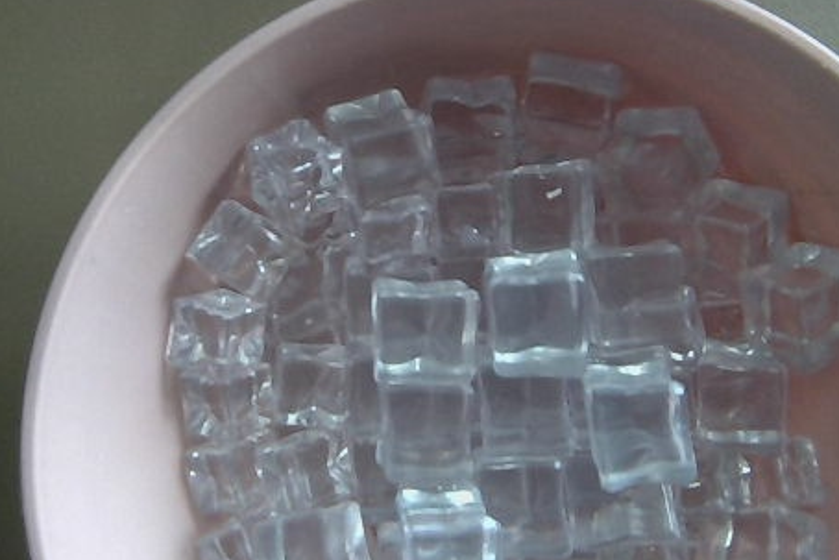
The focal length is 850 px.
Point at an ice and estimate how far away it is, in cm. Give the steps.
Pixel: (806, 304)
Edges: (803, 244), (814, 371)
Apparent size = sqrt((814 - 803)^2 + (371 - 244)^2) = 127 px
True size: about 3.1 cm
Distance from the camera = focal length * true size / apparent size = 850 * 3.1 / 127 = 20.7 cm
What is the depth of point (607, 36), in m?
0.20
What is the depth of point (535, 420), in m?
0.21
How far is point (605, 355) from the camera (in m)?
0.21
